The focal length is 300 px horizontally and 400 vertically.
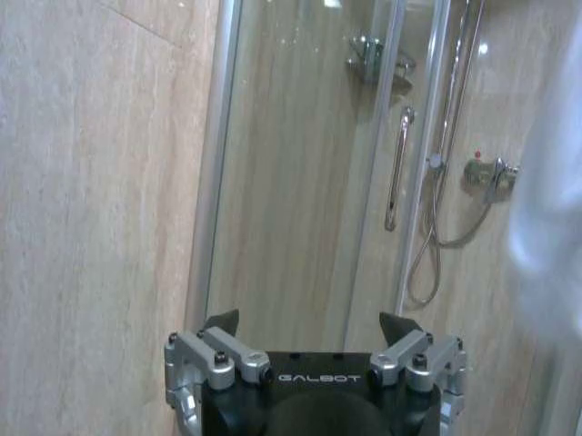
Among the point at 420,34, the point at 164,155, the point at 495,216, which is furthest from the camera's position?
the point at 495,216

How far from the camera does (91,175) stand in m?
0.515

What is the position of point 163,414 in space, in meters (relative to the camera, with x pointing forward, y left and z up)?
(0.705, 0.314, -0.351)

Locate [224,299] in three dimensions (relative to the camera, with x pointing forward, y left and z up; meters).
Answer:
(0.691, 0.163, -0.139)

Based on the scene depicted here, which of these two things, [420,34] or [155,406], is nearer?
[420,34]

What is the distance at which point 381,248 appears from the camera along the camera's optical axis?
516 millimetres

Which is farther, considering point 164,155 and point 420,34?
point 164,155

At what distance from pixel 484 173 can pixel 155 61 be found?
107.6cm

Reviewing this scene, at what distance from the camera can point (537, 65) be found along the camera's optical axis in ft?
3.303

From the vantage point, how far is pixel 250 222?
2.136 ft

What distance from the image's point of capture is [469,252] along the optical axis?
1085 mm

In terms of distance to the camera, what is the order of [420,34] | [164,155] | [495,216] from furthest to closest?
[495,216], [164,155], [420,34]

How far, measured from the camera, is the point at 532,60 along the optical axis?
3.328ft

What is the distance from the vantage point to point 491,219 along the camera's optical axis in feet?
3.458

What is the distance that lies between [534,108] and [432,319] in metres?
0.654

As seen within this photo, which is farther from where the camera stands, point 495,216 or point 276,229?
point 495,216

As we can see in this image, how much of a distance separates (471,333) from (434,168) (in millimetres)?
475

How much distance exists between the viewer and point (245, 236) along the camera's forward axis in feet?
2.155

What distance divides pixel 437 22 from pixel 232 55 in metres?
0.427

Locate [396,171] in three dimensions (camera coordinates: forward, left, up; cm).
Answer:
(50.0, -17.1, 6.1)

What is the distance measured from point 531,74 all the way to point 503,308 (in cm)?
61.3

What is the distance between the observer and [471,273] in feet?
3.548

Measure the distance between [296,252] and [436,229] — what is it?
78.5 centimetres
